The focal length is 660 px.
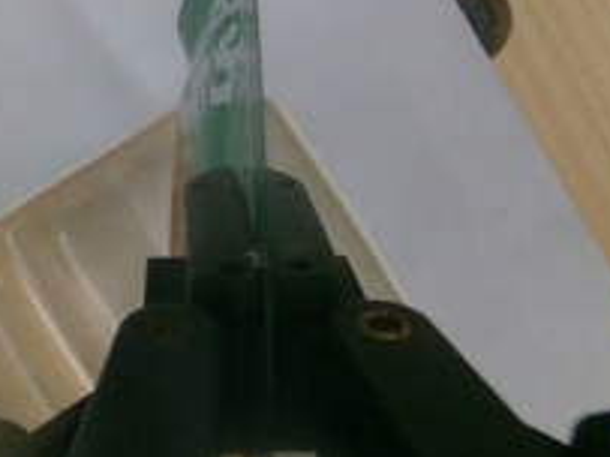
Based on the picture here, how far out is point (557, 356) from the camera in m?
0.366

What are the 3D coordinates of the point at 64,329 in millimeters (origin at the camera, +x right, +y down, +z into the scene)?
(-119, 50, 312)

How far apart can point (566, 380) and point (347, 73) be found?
0.192m

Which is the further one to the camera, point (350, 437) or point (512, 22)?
point (512, 22)

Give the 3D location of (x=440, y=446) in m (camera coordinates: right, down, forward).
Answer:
(0.011, 0.018, 0.059)

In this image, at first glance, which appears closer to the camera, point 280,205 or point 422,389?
point 422,389

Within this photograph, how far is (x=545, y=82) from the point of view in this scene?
0.379 m

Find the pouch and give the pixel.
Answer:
[226,49]

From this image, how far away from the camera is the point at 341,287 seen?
0.087m

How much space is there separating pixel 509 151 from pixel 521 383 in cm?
11.8

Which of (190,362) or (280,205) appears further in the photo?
(280,205)

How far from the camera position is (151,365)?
67 mm

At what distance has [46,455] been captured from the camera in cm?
6.0

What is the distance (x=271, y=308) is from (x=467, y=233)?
0.927 feet

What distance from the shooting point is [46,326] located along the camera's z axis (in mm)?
310

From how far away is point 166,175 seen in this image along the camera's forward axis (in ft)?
1.033

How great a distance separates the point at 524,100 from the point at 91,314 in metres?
0.257

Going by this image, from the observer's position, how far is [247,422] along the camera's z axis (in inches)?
3.32
